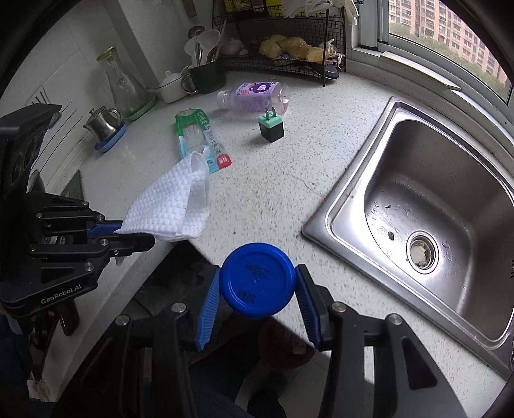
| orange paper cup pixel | not in view |
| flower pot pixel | no flower pot visible |
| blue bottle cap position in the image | x=258, y=279 |
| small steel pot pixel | x=104, y=124 |
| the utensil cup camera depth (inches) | 15.7 |
